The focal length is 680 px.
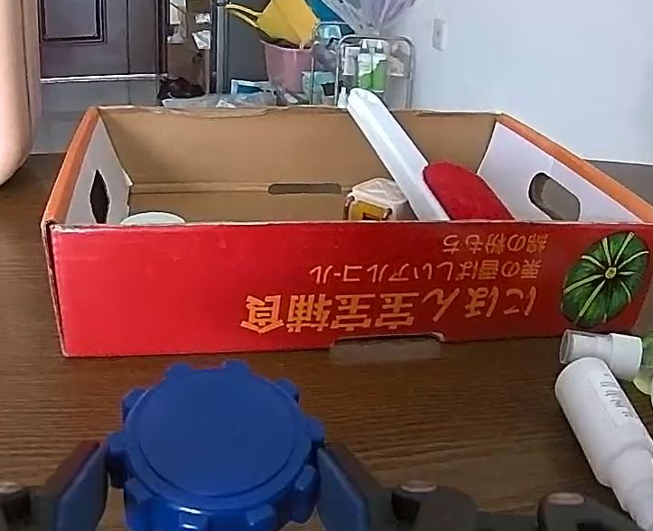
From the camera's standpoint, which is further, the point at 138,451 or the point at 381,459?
the point at 381,459

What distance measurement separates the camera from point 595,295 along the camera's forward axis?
1.177 feet

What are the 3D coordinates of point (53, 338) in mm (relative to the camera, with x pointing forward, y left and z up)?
(321, 137, -37)

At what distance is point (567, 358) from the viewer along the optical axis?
32.4 centimetres

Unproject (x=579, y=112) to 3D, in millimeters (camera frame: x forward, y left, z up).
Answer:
(1274, -516, 306)

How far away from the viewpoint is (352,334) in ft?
1.095

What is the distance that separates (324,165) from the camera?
1.735ft

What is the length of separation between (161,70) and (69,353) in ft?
15.023

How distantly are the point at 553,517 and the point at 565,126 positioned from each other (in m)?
1.354

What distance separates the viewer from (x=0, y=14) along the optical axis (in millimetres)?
414

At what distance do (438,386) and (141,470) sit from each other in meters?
0.202

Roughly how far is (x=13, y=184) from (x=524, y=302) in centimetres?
40.3

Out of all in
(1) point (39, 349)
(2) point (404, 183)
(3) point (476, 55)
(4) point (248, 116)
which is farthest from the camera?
(3) point (476, 55)

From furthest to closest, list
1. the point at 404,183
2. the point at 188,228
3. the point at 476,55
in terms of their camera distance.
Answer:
the point at 476,55, the point at 404,183, the point at 188,228

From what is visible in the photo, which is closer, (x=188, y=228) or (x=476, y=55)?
(x=188, y=228)

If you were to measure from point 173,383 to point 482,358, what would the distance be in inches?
8.53

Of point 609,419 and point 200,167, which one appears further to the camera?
point 200,167

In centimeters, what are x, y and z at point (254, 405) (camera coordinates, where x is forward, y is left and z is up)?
(15.7, 1.7, -3.3)

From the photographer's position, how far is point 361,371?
12.75 inches

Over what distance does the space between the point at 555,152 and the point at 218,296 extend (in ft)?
0.936

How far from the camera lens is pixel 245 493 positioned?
0.135 meters

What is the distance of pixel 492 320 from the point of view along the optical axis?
0.350m

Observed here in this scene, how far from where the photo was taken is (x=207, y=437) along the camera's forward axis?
148 millimetres
